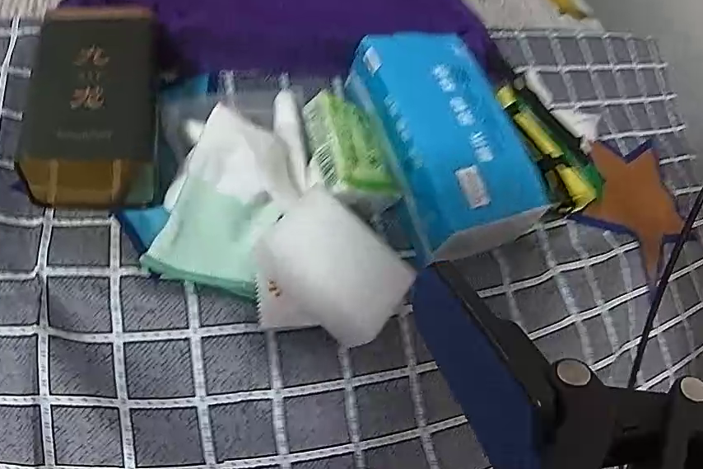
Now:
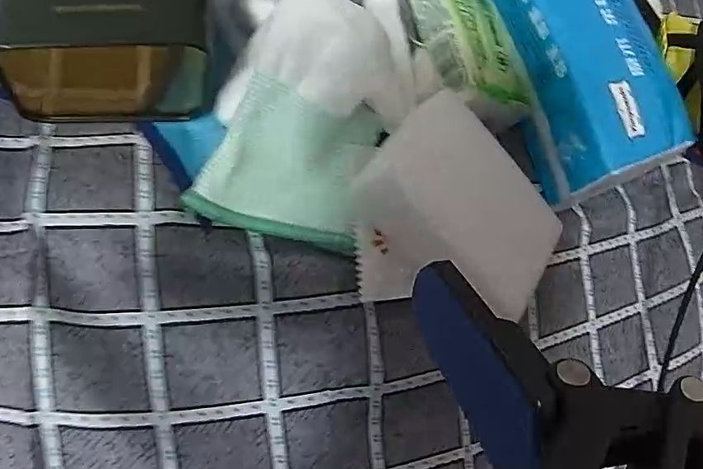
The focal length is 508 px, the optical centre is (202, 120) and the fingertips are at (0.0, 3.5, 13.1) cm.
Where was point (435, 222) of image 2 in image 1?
[311, 278]
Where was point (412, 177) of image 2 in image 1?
[292, 247]
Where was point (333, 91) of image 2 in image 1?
[242, 188]
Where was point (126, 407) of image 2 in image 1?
[99, 393]
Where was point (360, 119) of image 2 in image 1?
[263, 206]
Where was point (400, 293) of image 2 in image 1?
[294, 325]
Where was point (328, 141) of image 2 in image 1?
[239, 221]
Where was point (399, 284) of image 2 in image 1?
[291, 319]
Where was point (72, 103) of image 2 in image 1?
[67, 197]
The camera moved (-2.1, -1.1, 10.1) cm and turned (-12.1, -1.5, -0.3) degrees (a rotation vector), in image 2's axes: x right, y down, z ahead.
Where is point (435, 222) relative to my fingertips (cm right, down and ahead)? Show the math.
Match in image 1: (311, 278)
Lens distortion: too large to triangulate
Estimated depth ≈ 15.7 cm
Right of the camera ≈ 7.9 cm
Down from the camera ≈ 3.5 cm
Offset = (right, down, depth) - fingertips = (7.9, 3.5, 15.7) - (0.0, 3.5, 13.1) = (7.9, 0.0, 2.6) cm
If I closed now, would that point be between the fingertips? no
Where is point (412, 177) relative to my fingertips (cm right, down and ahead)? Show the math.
Match in image 1: (292, 247)
Lens distortion: too large to triangulate
Estimated depth ≈ 16.2 cm
Right of the camera ≈ 7.1 cm
Down from the camera ≈ 2.0 cm
Offset = (right, down, depth) - fingertips = (7.1, 2.0, 16.2) - (0.0, 3.5, 13.1) = (7.1, -1.5, 3.1) cm
If I closed now, would that point be between the fingertips? no
